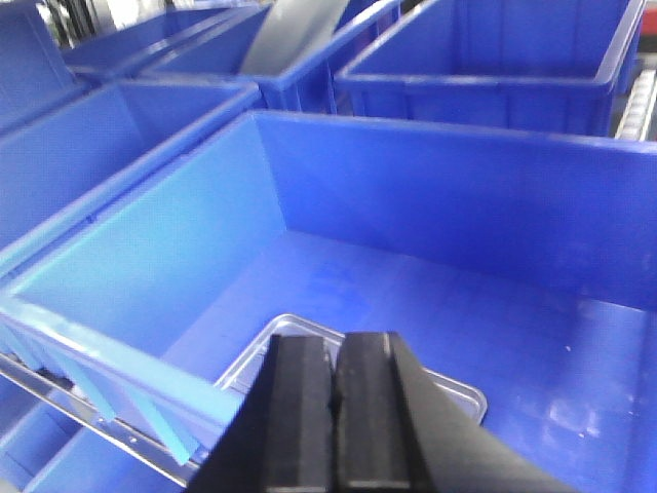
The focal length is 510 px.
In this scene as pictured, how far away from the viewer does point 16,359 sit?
0.575m

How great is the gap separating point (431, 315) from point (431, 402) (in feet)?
1.435

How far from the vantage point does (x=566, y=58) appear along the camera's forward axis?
0.900 meters

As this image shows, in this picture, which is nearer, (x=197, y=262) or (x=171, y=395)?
(x=171, y=395)

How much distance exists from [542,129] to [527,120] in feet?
0.065

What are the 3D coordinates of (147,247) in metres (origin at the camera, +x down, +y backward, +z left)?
(0.018, -0.516, 0.184)

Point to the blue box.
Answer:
(431, 196)

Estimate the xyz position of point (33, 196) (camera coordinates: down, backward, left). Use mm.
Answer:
(-51, -797, 460)

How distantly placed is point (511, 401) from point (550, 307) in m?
0.111

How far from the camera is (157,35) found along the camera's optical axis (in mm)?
1280

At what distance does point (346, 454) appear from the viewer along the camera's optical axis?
0.078 meters

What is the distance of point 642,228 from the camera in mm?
413

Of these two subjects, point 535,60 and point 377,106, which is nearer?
point 377,106

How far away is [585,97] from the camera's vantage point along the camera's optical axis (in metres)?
0.536

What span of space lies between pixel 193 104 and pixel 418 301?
1.601 ft

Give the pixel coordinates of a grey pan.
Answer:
[293,31]

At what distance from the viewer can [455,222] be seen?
0.520m

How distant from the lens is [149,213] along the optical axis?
514mm

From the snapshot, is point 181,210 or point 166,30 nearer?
point 181,210
